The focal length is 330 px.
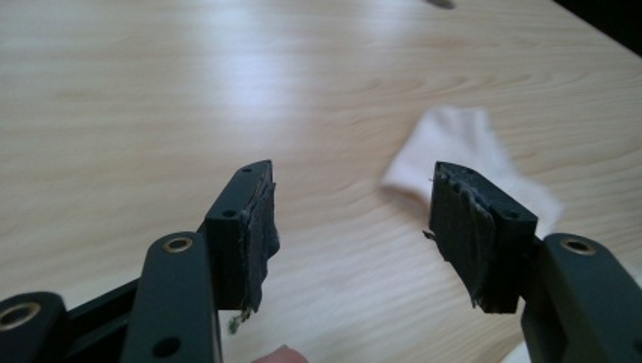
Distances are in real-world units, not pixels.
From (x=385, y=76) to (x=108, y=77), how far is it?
19.9 cm

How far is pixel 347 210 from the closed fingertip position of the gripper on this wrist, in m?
0.064

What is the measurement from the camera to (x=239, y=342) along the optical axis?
0.127m

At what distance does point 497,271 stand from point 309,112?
0.555 ft

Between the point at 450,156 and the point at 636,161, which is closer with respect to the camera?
the point at 450,156

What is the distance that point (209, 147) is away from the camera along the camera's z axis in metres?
0.185

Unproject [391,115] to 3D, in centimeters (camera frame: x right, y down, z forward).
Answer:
(5.1, -4.8, 23.9)

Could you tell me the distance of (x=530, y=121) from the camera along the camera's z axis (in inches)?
10.90

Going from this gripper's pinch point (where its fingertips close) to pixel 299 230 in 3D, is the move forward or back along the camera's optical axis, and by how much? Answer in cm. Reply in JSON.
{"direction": "forward", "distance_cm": 5.0}

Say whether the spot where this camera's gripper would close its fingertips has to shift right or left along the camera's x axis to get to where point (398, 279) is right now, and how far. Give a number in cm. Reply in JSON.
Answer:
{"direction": "right", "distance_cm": 2.8}

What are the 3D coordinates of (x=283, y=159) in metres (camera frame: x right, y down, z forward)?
(-0.022, -0.013, 0.191)

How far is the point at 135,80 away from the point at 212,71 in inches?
1.92

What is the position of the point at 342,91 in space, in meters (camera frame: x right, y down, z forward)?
(0.016, -0.068, 0.246)

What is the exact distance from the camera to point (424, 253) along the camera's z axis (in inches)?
6.71

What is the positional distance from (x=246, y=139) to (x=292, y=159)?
30 millimetres

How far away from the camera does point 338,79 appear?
25.5 centimetres

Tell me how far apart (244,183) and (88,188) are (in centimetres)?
11.1

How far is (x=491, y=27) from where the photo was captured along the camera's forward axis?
39.6 cm

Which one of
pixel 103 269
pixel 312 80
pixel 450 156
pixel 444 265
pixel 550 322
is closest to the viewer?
pixel 550 322

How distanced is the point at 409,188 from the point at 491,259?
126 mm

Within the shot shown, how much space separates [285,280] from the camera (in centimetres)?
14.6

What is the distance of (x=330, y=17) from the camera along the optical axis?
0.321 m

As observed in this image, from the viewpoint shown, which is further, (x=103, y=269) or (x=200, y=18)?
(x=200, y=18)

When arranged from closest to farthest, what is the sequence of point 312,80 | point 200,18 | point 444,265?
1. point 444,265
2. point 312,80
3. point 200,18

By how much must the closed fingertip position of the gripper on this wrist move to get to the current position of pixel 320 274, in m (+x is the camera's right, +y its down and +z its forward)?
(-0.010, 0.035, 0.038)

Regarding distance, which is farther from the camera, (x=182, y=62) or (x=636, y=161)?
(x=636, y=161)

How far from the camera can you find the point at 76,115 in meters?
0.179
